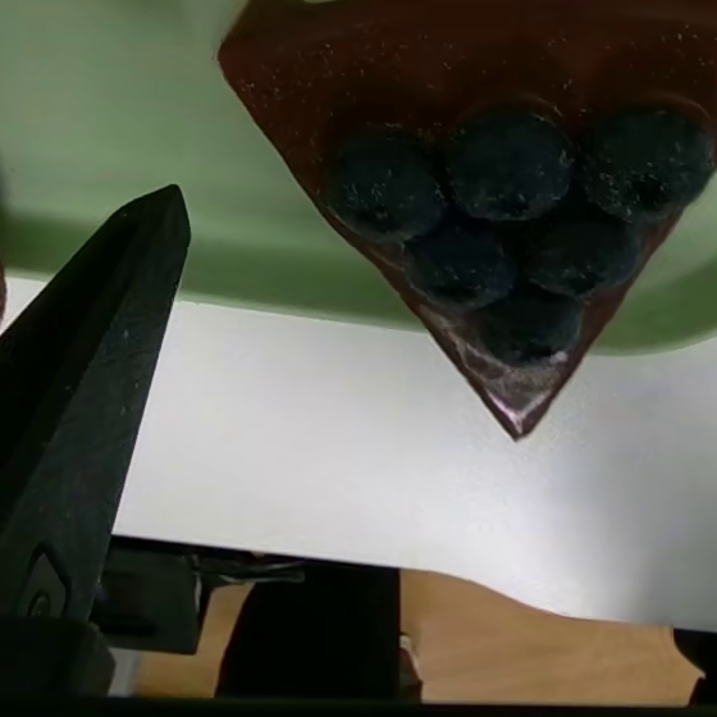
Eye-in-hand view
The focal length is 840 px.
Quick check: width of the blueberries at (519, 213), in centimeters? 1.5 centimeters
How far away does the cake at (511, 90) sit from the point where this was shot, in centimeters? 9.7 centimeters
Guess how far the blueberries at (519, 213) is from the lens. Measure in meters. 0.101 meters
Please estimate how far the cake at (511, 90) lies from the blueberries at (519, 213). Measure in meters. 0.015 meters
